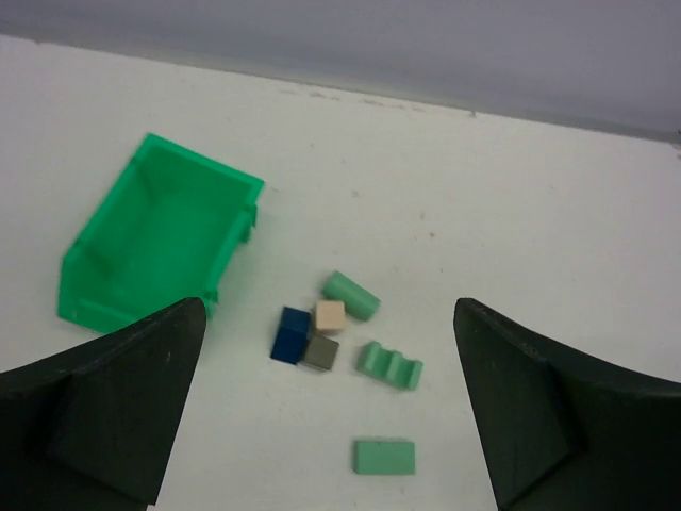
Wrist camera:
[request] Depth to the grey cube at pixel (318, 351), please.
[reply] The range from the camera to the grey cube at pixel (318, 351) is 401mm.
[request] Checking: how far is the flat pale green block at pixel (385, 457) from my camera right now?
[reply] From the viewpoint of this photo, the flat pale green block at pixel (385, 457) is 398mm away.
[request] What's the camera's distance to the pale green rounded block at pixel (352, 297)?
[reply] Seen from the camera, the pale green rounded block at pixel (352, 297) lies at a depth of 429mm.
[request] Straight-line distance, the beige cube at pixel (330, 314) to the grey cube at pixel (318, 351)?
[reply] distance from the beige cube at pixel (330, 314) to the grey cube at pixel (318, 351) is roughly 38mm
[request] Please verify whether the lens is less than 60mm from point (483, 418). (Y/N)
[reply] N
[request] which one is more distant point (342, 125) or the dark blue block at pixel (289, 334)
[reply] Between point (342, 125) and the dark blue block at pixel (289, 334), the object deeper in the scene is point (342, 125).
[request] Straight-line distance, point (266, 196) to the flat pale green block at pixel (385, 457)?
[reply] The straight-line distance between point (266, 196) and the flat pale green block at pixel (385, 457) is 301mm.
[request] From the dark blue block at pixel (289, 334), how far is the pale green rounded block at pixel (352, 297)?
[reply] The real-world distance between the dark blue block at pixel (289, 334) and the pale green rounded block at pixel (352, 297) is approximately 75mm.
